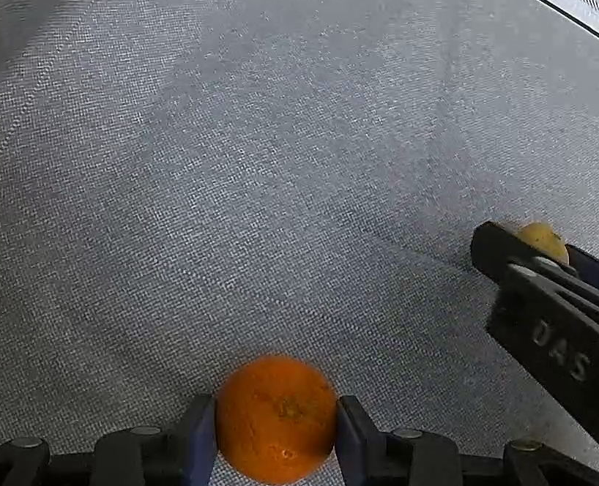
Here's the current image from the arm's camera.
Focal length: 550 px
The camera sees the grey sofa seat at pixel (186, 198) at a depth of 19.9 cm.
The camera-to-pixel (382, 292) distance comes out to 20.4 cm.
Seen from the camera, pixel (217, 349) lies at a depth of 18.1 cm.
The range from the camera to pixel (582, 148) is 26.5 cm.
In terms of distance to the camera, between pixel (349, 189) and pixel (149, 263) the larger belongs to pixel (349, 189).
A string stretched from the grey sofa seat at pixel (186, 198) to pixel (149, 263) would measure 2.9 cm.
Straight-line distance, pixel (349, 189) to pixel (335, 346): 6.4 cm.
